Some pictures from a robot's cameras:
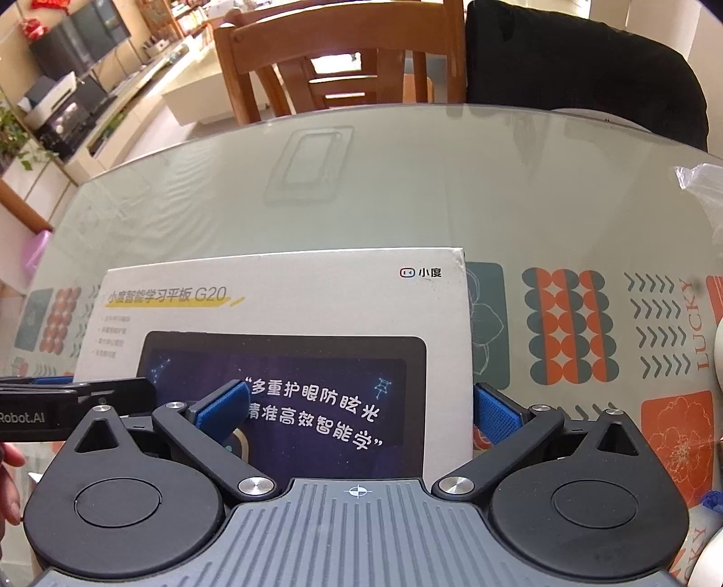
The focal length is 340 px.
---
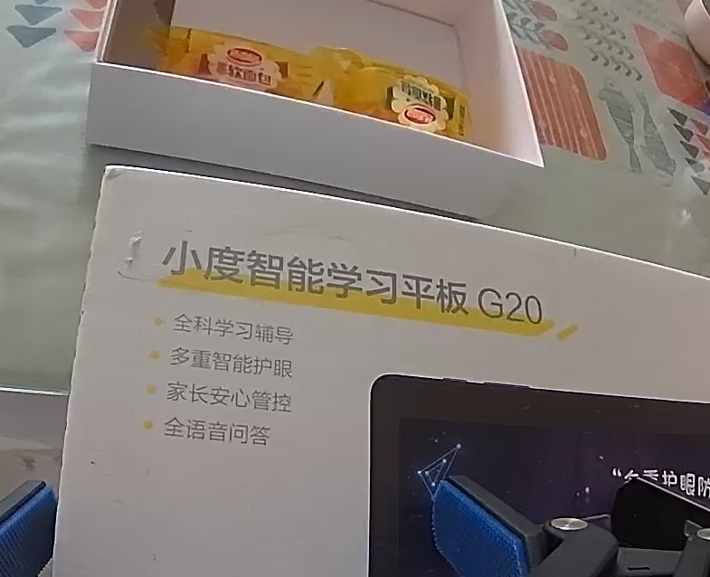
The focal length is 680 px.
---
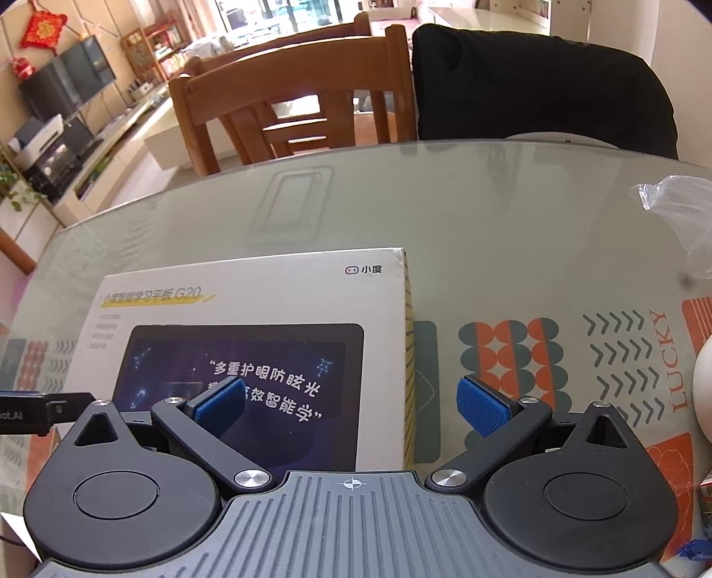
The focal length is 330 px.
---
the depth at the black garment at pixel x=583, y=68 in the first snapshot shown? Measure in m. Approximately 0.308 m
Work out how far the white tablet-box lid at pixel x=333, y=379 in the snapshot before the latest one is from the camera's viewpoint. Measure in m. Approximately 0.150 m
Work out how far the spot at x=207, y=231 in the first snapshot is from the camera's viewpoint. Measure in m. Approximately 0.315 m
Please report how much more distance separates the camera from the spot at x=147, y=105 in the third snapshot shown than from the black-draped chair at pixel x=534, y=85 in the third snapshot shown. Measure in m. Approximately 1.876 m
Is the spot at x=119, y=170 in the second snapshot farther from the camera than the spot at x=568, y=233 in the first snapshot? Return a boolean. False
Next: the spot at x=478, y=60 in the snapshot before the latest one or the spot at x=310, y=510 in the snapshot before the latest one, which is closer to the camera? The spot at x=310, y=510 in the snapshot before the latest one
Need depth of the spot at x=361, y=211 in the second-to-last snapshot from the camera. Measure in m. Approximately 0.170 m
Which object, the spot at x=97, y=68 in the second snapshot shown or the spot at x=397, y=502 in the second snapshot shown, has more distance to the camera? The spot at x=97, y=68 in the second snapshot shown
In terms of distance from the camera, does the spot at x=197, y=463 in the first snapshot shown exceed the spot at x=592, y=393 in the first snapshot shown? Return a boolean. False
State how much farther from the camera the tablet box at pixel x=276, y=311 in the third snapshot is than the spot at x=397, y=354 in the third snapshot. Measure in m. Approximately 0.024 m
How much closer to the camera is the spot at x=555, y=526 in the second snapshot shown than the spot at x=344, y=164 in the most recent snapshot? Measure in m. 0.245 m
